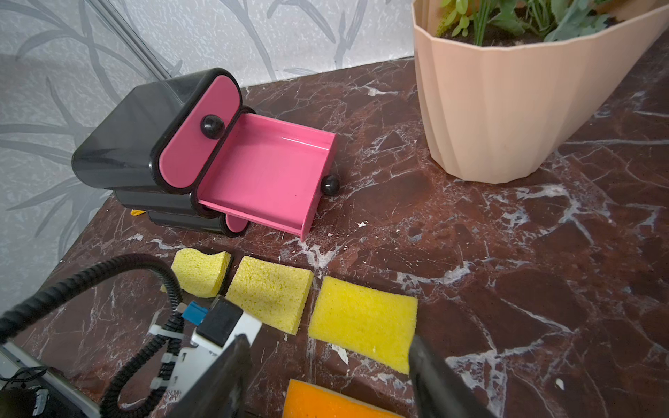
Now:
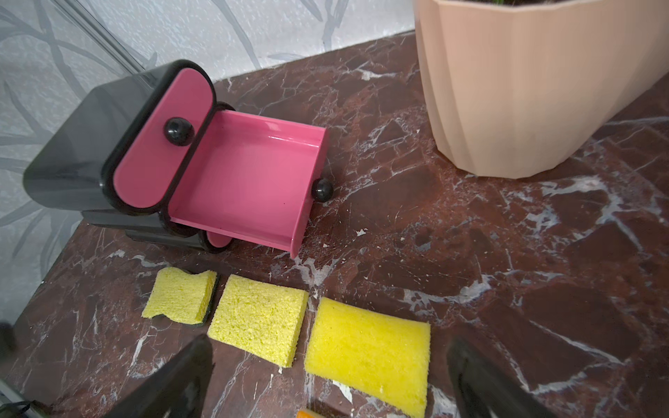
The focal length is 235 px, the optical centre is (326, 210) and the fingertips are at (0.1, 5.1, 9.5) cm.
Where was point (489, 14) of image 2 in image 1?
[467, 50]
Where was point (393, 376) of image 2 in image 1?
[385, 339]
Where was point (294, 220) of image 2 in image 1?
[305, 209]
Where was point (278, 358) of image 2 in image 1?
[285, 326]
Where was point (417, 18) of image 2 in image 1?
[416, 48]
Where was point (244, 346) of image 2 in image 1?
[254, 316]
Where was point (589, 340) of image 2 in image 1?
[548, 314]
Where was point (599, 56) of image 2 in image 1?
[545, 87]
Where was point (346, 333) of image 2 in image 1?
[345, 305]
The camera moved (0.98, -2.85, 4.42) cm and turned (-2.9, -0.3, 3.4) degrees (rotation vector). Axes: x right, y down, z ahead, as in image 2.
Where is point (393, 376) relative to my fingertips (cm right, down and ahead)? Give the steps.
In image 1: (385, 339)
Lens distortion: small
With the camera's turn undone = (385, 339) rotated by (2.9, 0.3, -3.4) degrees = (392, 320)
Parallax in y = 320 - 376 = -56 px
Pixels from centre = 320 - 210 = 110 px
Depth = (focal length * move down - pixels from centre * move ahead) / parallax = (235 * (-2.85) - 110 * 4.42) / (-56) = (-669.75 - 486.2) / (-56) = -1155.95 / (-56) = 20.6 cm
Right of the camera ≈ 5.9 cm
Down from the camera ≈ 13.5 cm
Offset = (right, down, depth) - fingertips = (5.9, 13.5, 20.6) - (0.1, 5.1, 9.5) = (5.8, 8.4, 11.1) cm
Is that point where the fingertips would close? no
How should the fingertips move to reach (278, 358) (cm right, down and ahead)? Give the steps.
In image 1: (285, 326)
Lens distortion: small
With the camera's turn undone = (285, 326) rotated by (2.9, 0.3, -3.4) degrees = (294, 314)
Parallax in y = 314 - 358 = -44 px
Pixels from centre = 314 - 210 = 104 px
Depth = (focal length * move down - pixels from centre * move ahead) / parallax = (235 * (-2.85) - 104 * 4.42) / (-44) = (-669.75 - 459.68) / (-44) = -1129.43 / (-44) = 25.7 cm
Right of the camera ≈ -5.3 cm
Down from the camera ≈ 15.1 cm
Offset = (right, down, depth) - fingertips = (-5.3, 15.1, 25.7) - (0.1, 5.1, 9.5) = (-5.4, 10.0, 16.2) cm
Is that point where the fingertips would close? no
